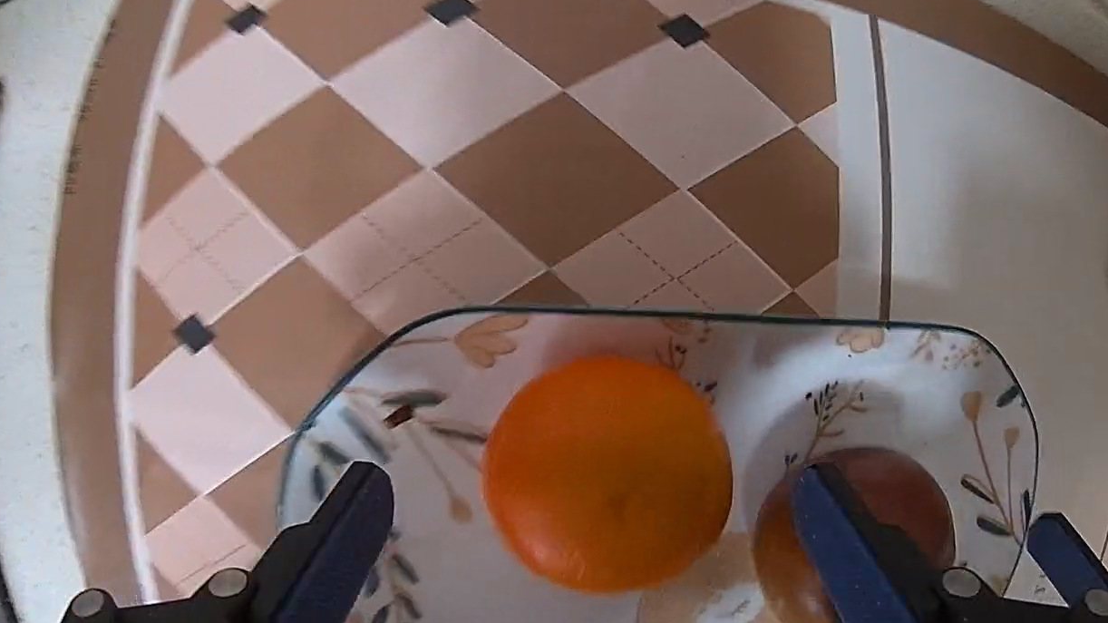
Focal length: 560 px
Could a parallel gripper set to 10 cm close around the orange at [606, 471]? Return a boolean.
true
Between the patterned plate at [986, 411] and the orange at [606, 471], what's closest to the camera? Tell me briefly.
Closer: the orange
